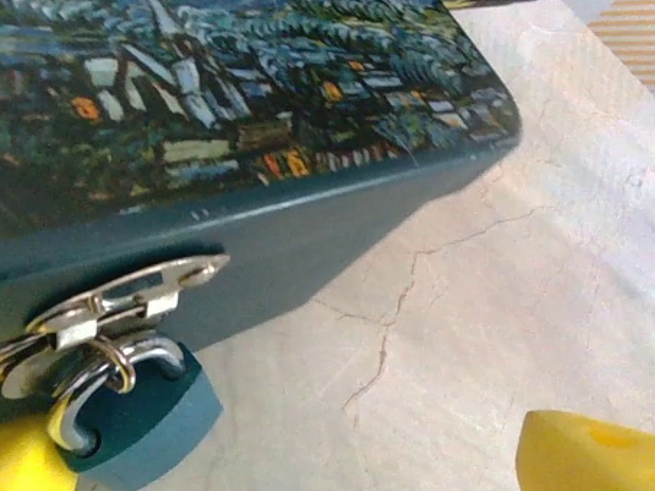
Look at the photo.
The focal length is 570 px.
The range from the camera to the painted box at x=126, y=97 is 64 millimeters.
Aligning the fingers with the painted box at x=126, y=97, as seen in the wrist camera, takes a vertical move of 58 millimeters up.
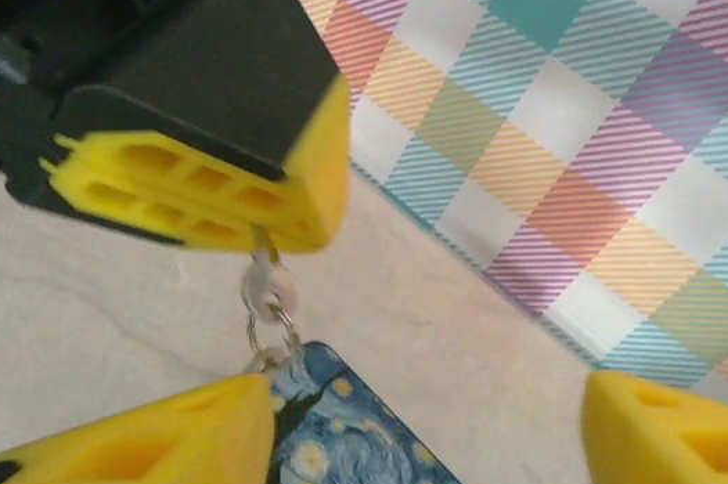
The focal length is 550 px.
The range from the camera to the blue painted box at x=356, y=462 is 330 millimeters.
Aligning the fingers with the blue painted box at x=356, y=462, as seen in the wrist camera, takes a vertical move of 219 millimeters down.
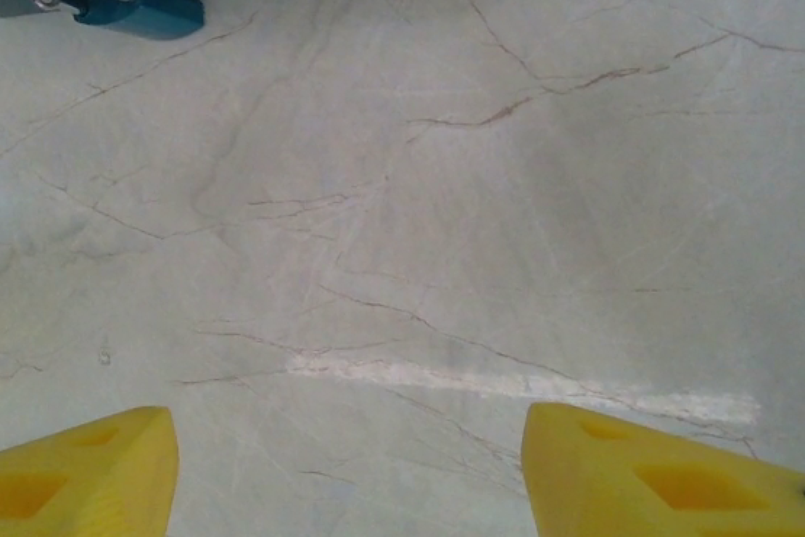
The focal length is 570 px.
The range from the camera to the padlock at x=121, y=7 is 141 millimeters.
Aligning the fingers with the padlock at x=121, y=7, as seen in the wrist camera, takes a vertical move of 57 millimeters up.
